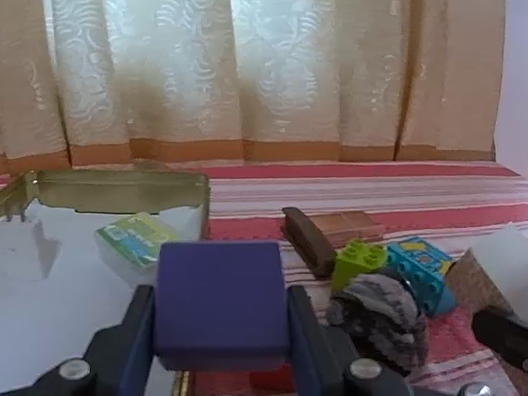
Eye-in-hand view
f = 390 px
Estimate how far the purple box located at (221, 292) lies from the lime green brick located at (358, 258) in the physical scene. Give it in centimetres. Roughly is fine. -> 17
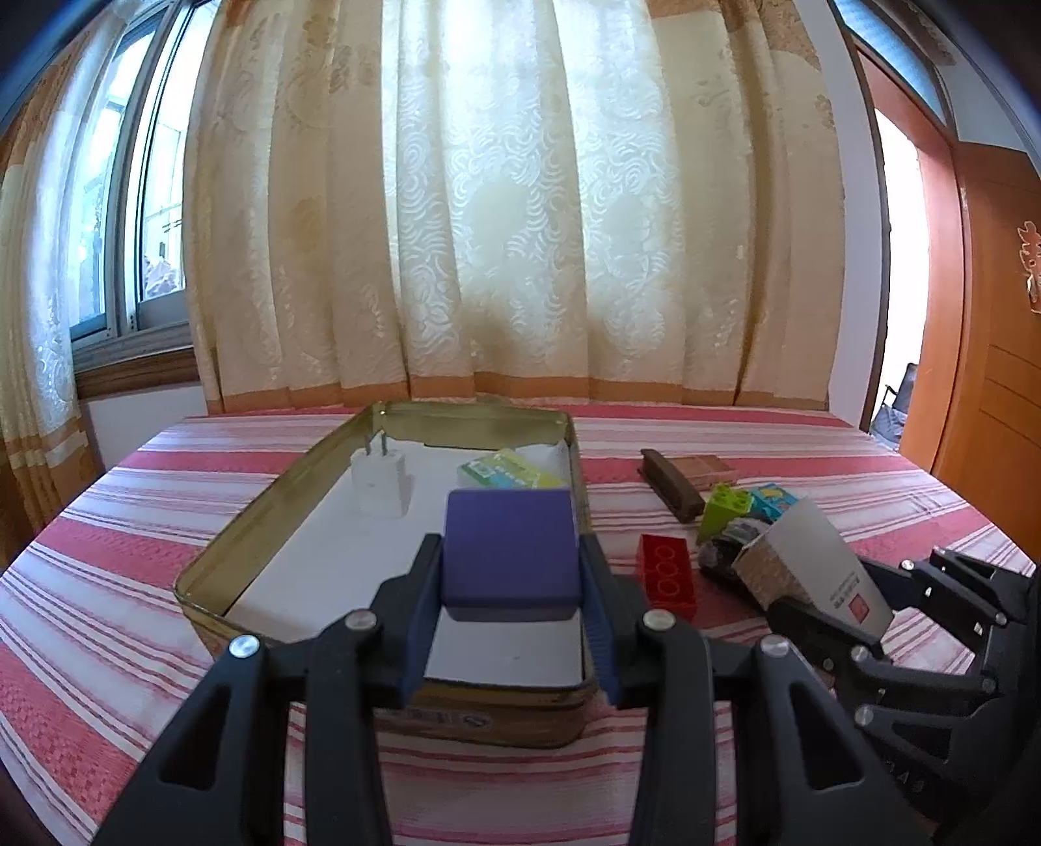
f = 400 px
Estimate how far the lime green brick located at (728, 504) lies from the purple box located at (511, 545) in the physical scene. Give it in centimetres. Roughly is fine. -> 20
